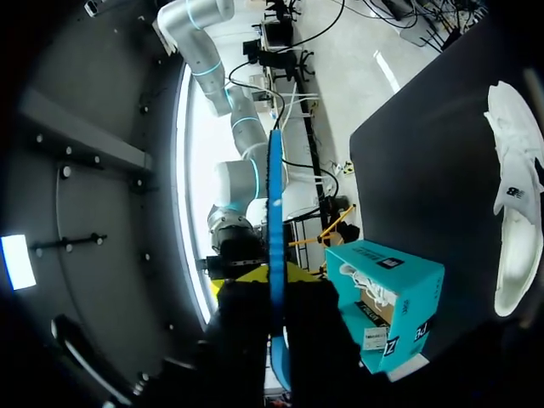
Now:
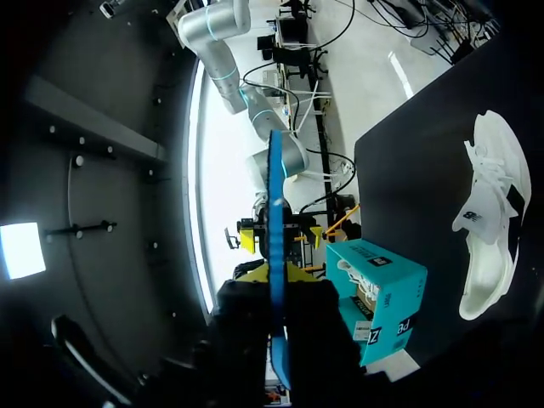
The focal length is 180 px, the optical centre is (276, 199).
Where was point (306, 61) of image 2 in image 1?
[292, 64]
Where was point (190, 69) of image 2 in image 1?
[176, 76]
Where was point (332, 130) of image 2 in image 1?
[322, 132]
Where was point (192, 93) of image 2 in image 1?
[179, 101]
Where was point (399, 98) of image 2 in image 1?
[390, 93]
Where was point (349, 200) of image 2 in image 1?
[343, 201]
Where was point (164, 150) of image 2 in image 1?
[152, 160]
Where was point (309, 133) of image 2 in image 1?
[298, 135]
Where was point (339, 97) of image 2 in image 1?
[327, 98]
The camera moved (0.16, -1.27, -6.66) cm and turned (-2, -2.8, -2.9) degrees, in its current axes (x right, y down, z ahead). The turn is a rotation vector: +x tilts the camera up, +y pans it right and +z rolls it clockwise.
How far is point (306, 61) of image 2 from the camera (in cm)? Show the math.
Same point in image 1: (292, 64)
Lens distortion: too large to triangulate
Depth ≈ 240.4 cm
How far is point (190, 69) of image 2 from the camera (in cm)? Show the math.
Same point in image 1: (176, 76)
Lens distortion: too large to triangulate
Depth ≈ 299.7 cm
